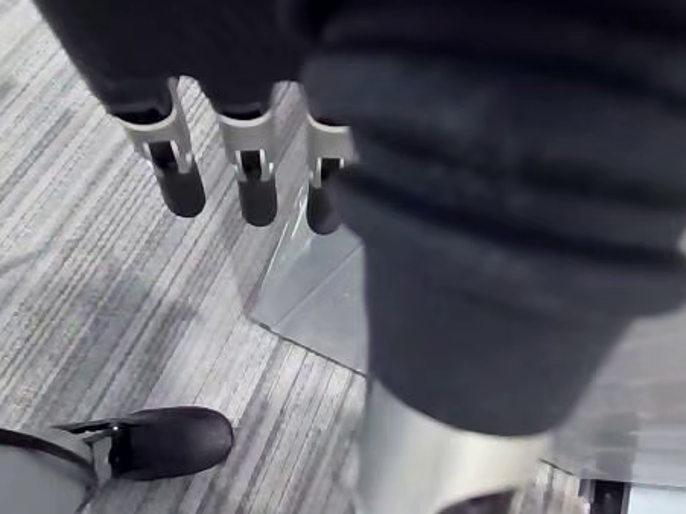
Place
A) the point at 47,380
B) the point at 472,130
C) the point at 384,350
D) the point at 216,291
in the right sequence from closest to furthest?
the point at 472,130 < the point at 384,350 < the point at 47,380 < the point at 216,291

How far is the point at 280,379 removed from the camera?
51.4 cm

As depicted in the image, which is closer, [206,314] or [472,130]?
[472,130]

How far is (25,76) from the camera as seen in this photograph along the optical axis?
21.28 inches

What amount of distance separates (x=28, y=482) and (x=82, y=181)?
0.371 meters

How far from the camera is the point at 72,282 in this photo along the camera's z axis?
476 millimetres

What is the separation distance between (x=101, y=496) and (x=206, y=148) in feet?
1.344

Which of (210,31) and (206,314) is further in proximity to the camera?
(206,314)

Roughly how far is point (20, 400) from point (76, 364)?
0.059m

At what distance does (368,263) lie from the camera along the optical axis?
0.265ft

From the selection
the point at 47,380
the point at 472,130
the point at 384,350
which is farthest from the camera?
the point at 47,380

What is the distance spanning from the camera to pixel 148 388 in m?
0.464

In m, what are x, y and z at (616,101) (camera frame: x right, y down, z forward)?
(0.030, -0.017, 0.054)

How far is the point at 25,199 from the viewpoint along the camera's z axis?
0.491 metres

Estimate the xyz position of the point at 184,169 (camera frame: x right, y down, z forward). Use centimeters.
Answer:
(-5.2, -2.8, 15.2)

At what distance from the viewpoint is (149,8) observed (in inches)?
2.51

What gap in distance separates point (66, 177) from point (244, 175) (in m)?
0.455

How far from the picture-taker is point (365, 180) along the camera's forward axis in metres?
0.069

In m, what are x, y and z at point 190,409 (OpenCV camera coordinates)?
(-0.157, 0.157, 0.451)

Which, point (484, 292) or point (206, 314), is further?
point (206, 314)

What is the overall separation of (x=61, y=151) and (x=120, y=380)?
0.274 meters

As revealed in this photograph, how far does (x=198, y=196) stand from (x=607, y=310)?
0.458ft

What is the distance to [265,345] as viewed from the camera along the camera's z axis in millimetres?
521
